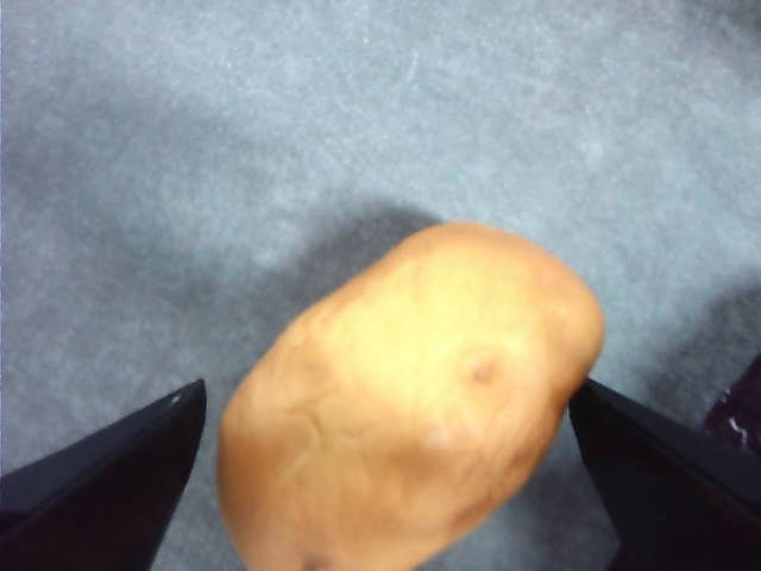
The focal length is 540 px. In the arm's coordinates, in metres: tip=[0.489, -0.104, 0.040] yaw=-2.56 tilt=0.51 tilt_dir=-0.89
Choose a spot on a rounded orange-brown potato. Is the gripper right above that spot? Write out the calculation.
Rounded orange-brown potato: pixel (410, 393)
Spot straight below the gripper: (389, 395)
Error right in the image ≈ 0.006 m
Error up in the image ≈ 0.002 m
Image right, in the arm's axes = (cos(yaw), sin(yaw)) = (cos(-2.56), sin(-2.56)) = (-0.836, -0.549)
Image up, in the arm's axes = (-sin(yaw), cos(yaw)) = (0.549, -0.836)
Move = error right · image right + error up · image up = 0.006 · (-0.836, -0.549) + 0.002 · (0.549, -0.836) = (-0.004, -0.005) m
New position = tip + move = (0.489, -0.104) + (-0.004, -0.005) = (0.485, -0.109) m
Length of the move = √((-0.004)² + (-0.005)²) = 0.006 m
Lined up (within 0.02 m)? 0.006 < 0.02, so yes
